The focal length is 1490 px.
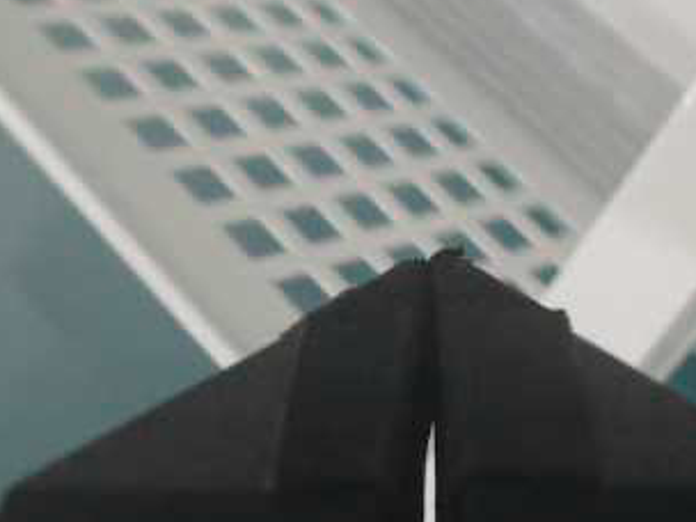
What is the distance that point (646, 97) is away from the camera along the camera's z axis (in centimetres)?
32.1

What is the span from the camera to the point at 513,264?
0.304 meters

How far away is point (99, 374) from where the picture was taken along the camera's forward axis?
44.9cm

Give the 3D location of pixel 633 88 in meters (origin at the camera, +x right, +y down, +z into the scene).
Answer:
(0.062, -0.038, 0.323)

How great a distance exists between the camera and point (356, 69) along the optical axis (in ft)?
1.117

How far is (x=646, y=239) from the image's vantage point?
20.6cm

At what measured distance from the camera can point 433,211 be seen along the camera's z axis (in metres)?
0.312

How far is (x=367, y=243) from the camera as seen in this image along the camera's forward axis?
28.8cm

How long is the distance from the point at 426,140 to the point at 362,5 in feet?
0.143

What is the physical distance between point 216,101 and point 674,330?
127 millimetres

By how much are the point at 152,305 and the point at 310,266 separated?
0.540 ft

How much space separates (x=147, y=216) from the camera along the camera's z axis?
0.264 metres

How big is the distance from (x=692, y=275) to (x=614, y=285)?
12mm

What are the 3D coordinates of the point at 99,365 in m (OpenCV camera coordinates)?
(-0.075, 0.031, 0.448)

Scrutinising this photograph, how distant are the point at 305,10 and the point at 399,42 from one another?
23mm

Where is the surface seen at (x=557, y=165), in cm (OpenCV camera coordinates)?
(4.7, -2.1, 33.3)

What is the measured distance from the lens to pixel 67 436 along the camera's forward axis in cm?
46.5
